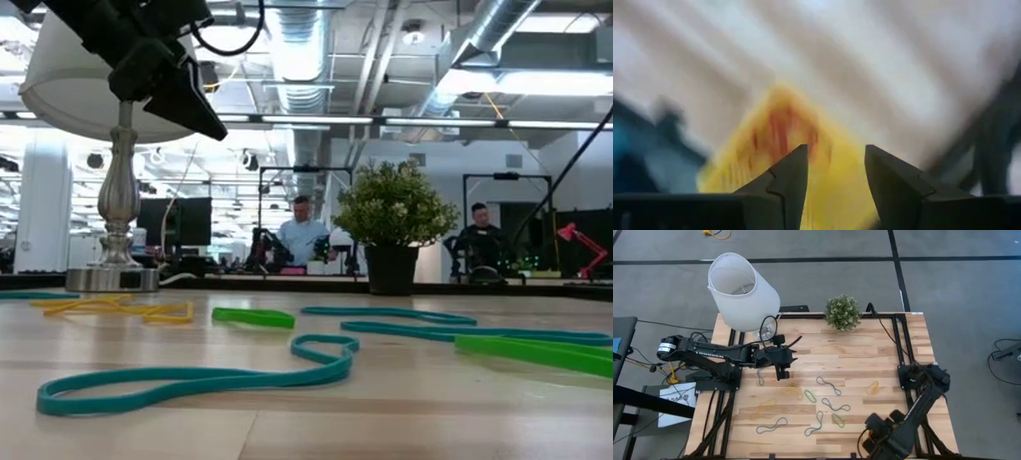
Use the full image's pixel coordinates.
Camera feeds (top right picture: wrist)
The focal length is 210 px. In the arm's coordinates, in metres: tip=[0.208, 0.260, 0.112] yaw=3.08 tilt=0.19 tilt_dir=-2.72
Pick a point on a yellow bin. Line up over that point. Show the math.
Yellow bin: at (833, 176)
Spot straight below the gripper: (809, 102)
Error right in the picture ≈ 0.028 m
Error up in the picture ≈ -0.090 m
Picture right, in the arm's axes = (cos(yaw), sin(yaw)) = (cos(3.08), sin(3.08)) = (-0.998, 0.062)
Picture up, in the arm's axes = (-sin(yaw), cos(yaw)) = (-0.062, -0.998)
Move = error right × picture right + error up × picture up = 0.028 × (-0.998, 0.062) + (-0.090) × (-0.062, -0.998) = (-0.022, 0.092) m
Target = tip + move = (0.208, 0.260) + (-0.022, 0.092) = (0.186, 0.352) m
Length of the move = √((-0.022)² + 0.092²) = 0.095 m
Lined up already (within 0.02 m)? 0.095 ≥ 0.02, so no
